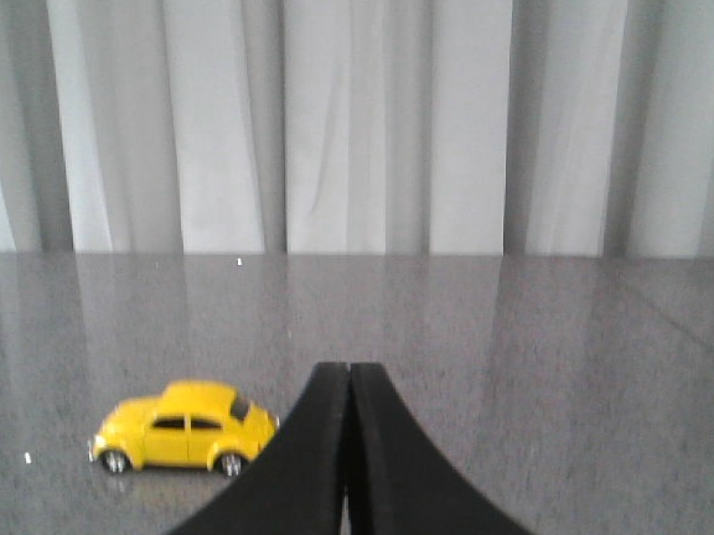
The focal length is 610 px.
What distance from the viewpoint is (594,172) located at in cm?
76.4

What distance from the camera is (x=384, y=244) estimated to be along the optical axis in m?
0.79

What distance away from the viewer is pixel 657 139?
75.8cm

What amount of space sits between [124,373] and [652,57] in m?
0.68

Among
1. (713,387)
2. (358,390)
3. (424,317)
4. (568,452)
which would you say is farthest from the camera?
(424,317)

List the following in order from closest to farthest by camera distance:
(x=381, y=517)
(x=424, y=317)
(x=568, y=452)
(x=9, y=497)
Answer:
(x=381, y=517)
(x=9, y=497)
(x=568, y=452)
(x=424, y=317)

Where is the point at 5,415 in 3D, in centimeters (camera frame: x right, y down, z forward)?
(-23.7, 10.0, 41.3)

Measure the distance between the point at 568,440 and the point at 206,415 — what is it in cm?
23.2

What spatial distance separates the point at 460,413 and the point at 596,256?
452mm

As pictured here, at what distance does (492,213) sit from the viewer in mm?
773

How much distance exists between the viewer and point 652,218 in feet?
2.60

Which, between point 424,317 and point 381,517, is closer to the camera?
point 381,517

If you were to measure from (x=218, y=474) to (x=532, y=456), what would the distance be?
0.630 ft

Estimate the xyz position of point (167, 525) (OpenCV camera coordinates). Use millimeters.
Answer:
(-99, 135, 322)

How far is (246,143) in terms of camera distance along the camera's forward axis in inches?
28.89

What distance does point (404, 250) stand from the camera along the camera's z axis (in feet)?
2.62

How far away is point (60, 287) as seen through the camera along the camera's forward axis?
64.8 cm

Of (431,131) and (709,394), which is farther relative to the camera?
(431,131)

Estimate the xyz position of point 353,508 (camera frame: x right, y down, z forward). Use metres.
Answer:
(-0.001, 0.038, 0.097)

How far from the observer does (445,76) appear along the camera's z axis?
70.8cm

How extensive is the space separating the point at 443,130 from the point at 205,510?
2.298 feet

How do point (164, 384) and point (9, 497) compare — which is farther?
point (164, 384)

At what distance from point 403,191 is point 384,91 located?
4.96 inches
